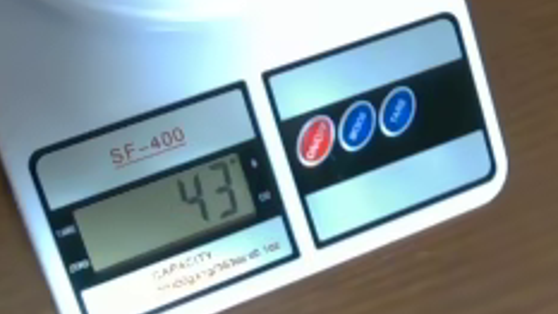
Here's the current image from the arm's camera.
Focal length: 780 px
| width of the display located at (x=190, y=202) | 2 cm. |
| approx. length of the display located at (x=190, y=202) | 5 cm. |
